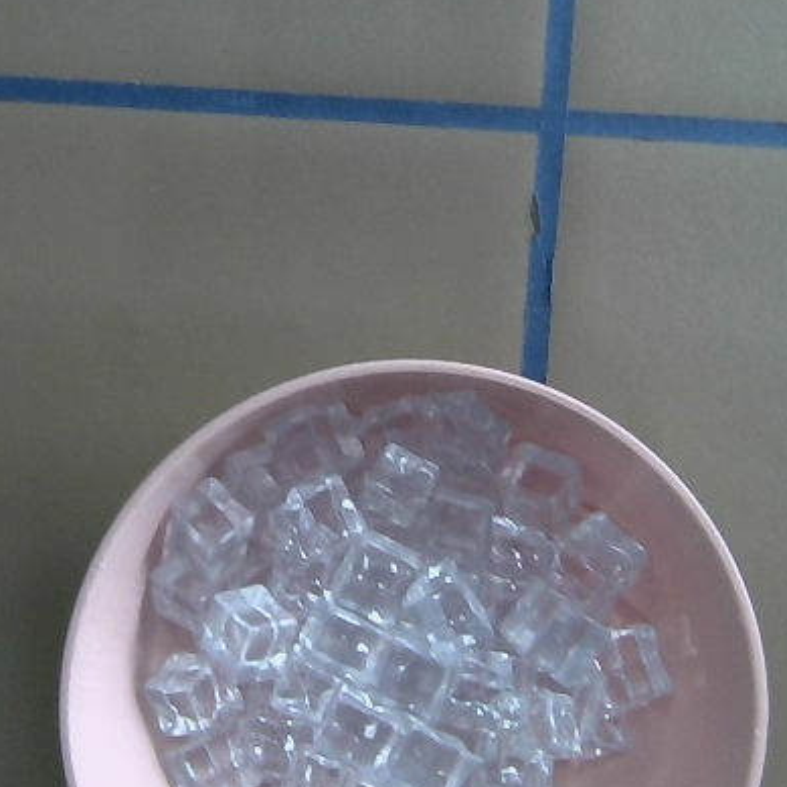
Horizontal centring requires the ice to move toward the right.
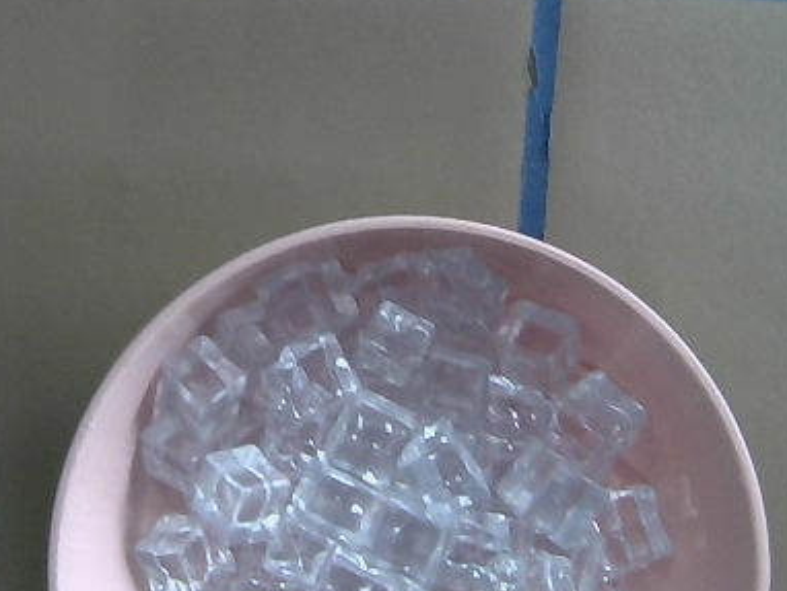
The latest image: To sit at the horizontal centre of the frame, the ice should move right.
